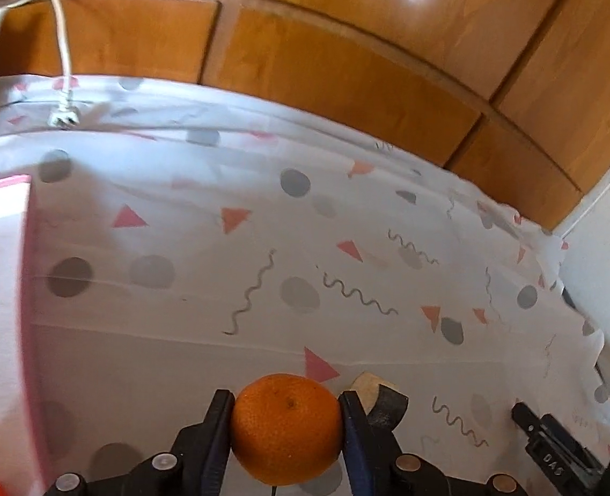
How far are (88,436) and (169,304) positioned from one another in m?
0.09

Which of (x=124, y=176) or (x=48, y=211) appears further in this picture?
(x=124, y=176)

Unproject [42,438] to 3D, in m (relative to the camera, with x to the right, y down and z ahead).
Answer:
(-0.116, 0.077, 0.092)

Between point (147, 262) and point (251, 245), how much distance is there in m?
0.08

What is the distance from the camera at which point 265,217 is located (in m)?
0.28

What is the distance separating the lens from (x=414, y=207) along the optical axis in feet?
1.21

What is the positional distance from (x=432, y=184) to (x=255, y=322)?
0.38 meters

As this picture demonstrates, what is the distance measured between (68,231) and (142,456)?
15.7 cm

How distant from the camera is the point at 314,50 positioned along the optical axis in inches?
14.18

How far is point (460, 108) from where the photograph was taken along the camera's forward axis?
426mm

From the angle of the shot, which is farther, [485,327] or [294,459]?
[485,327]

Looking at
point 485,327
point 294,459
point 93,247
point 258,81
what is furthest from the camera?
point 258,81

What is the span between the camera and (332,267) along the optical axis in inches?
10.57

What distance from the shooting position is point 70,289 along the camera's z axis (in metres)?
0.16

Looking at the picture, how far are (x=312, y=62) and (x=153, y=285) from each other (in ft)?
1.09

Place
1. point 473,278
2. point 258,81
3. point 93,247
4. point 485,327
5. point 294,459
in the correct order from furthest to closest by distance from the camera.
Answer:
1. point 258,81
2. point 473,278
3. point 485,327
4. point 93,247
5. point 294,459

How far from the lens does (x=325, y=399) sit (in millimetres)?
100

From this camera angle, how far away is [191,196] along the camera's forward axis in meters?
0.26

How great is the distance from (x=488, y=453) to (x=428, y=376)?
0.09 metres

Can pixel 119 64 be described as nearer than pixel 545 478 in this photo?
No

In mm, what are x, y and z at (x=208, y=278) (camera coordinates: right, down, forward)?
(-63, 19, 210)

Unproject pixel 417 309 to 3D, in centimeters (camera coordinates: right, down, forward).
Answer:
(10.0, 5.1, 27.7)

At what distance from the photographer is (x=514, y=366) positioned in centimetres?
28.5
